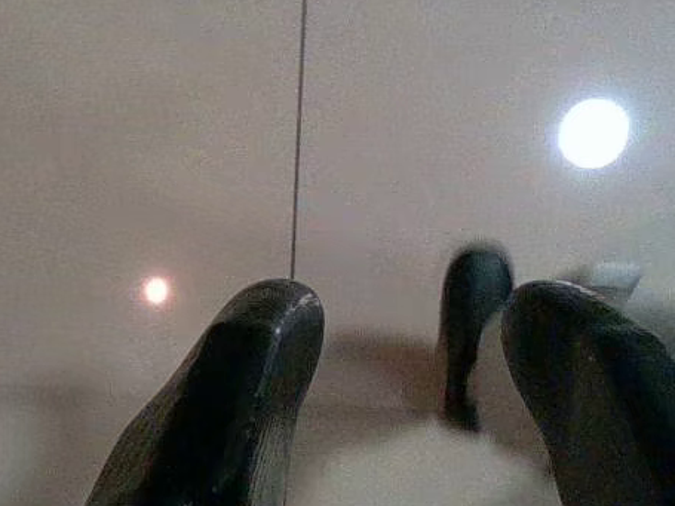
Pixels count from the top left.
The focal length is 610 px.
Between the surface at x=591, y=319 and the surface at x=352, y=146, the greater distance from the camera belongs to the surface at x=352, y=146.
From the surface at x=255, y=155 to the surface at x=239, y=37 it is 11.5 centimetres.
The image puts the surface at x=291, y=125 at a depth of 60.0 centimetres.
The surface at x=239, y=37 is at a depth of 59.7 centimetres.
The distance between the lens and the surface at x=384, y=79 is 58.5 centimetres.
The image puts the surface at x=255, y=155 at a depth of 60.8 centimetres.
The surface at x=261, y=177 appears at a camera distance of 61.0 centimetres.
